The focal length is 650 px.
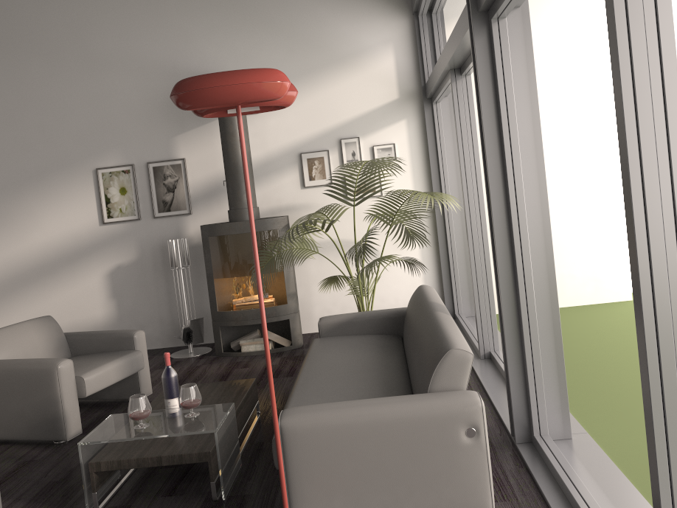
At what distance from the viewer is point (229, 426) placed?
11.2ft

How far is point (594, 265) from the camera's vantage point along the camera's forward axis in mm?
6535

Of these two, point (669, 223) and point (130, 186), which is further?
point (130, 186)

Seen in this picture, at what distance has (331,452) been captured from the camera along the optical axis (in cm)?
265

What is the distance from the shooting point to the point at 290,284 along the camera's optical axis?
6.09m

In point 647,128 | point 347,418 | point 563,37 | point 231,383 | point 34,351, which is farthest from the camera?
point 563,37

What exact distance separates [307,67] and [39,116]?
281 centimetres

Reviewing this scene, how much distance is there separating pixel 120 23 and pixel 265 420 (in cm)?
446

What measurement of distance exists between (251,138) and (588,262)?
11.8 feet

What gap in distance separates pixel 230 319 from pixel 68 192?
2.28 meters

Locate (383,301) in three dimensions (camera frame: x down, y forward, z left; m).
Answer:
(0.48, 6.69, -0.46)

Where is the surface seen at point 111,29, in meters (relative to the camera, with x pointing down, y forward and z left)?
(-2.28, 6.55, 2.31)

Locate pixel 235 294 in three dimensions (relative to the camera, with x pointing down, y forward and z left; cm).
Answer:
(39, 639, 100)

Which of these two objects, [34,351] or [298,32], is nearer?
[34,351]

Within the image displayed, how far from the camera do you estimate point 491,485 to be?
2.65 m

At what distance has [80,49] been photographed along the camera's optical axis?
6.59 metres

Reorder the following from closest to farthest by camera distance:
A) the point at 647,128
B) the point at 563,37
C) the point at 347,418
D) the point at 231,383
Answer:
1. the point at 647,128
2. the point at 347,418
3. the point at 231,383
4. the point at 563,37

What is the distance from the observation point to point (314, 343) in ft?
14.5

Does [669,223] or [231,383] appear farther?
[231,383]

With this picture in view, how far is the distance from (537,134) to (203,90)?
197 cm

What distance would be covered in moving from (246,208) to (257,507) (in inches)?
132

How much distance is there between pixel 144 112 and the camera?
6.62 m

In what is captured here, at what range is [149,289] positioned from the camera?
6.80 meters
